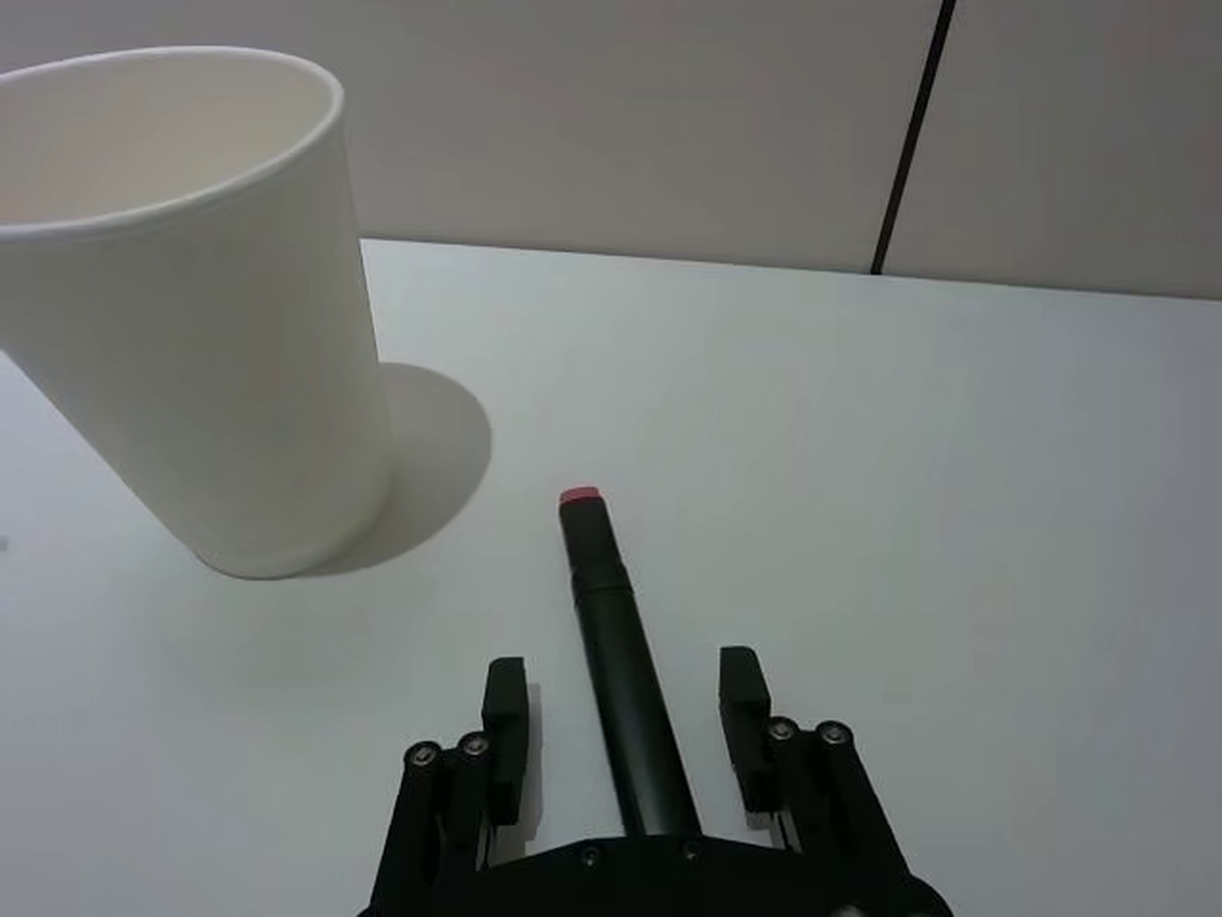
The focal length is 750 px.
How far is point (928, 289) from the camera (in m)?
0.300
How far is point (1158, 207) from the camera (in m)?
0.278
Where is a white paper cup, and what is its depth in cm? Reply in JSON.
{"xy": [193, 308], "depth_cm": 14.0}
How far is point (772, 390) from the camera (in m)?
0.264
